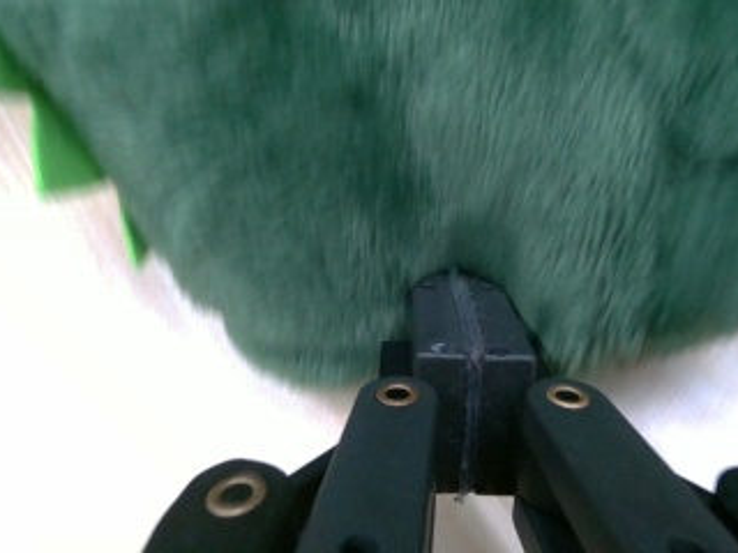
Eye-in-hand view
Which object lies further away from the lens, the point at (734, 293) or the point at (14, 438)?
Answer: The point at (14, 438), by depth.
distance from the point at (390, 300) to the point at (605, 144)? Measure in centimetres.
Answer: I get 4.4 cm.
How far does the blurred fleece located at (469, 139) lie from the point of view of this shot? Measure in centimetres.
Answer: 7.9 cm from the camera.
So how far away from us is the point at (605, 144) in this picture? Measure in centimetres.
Answer: The point at (605, 144) sits about 7.4 cm away.
What's the distance between the blurred fleece located at (469, 139) and the point at (340, 33)? Measure in centimetres.
Answer: About 3.4 cm.
Is the point at (367, 26) less than 20 cm from the camera?
Answer: yes
Any idea how far the point at (734, 293) is from the point at (14, 438)? Measure in centimetres.
Answer: My estimate is 15.3 cm.
depth from camera for the point at (656, 222)
Measure in centimetres.
Answer: Somewhere near 7.5 cm.
